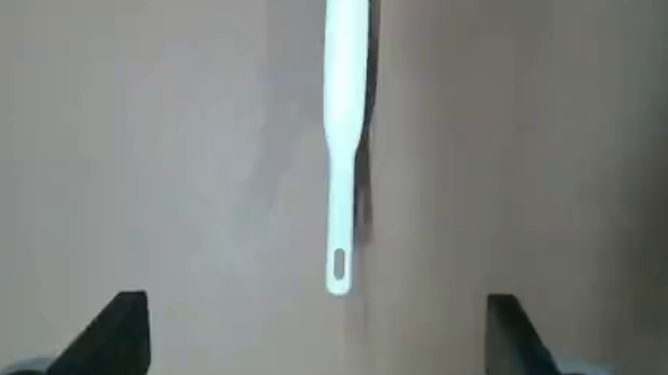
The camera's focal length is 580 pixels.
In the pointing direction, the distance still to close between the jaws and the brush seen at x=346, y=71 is 38.1 cm.
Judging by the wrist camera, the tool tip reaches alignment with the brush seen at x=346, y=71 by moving up.
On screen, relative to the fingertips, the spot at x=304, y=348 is lower.
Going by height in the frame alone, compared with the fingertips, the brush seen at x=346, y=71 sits higher.
